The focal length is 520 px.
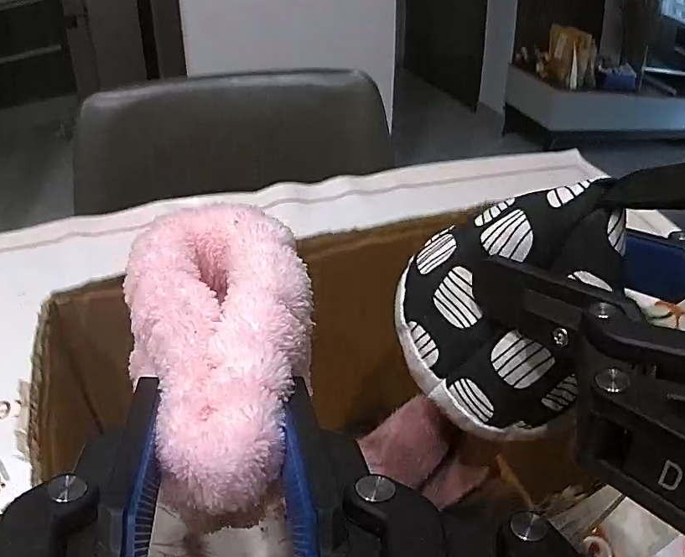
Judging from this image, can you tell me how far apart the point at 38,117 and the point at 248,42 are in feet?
6.86

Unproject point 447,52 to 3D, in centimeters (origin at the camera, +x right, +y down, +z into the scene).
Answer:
(72.3, -139.9, 301.9)

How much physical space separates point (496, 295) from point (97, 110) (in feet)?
1.71

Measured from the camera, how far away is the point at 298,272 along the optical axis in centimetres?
12.8

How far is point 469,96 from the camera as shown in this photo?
2.93 m

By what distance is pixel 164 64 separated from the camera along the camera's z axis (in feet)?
3.88

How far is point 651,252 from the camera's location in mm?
139

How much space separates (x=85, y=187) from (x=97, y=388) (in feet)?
1.28

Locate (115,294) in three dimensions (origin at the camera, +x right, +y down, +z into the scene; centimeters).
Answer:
(-9.2, 0.7, 19.6)

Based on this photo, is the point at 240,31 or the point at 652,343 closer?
the point at 652,343

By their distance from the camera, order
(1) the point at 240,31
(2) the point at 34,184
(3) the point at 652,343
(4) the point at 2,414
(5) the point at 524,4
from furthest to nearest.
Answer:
(5) the point at 524,4
(2) the point at 34,184
(1) the point at 240,31
(4) the point at 2,414
(3) the point at 652,343

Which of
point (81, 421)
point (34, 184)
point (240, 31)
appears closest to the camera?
point (81, 421)

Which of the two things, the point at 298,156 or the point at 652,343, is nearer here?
the point at 652,343

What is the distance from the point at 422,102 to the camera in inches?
116.70

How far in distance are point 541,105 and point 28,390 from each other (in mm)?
2539

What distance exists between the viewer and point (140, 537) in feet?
0.23

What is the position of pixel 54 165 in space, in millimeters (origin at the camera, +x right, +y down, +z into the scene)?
(-1312, -528, 2071)

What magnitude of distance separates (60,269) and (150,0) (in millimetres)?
961

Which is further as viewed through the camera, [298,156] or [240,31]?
[240,31]

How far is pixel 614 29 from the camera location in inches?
95.95

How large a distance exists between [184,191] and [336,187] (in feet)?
0.57

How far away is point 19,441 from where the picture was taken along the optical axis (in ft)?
0.94

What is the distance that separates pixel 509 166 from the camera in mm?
651
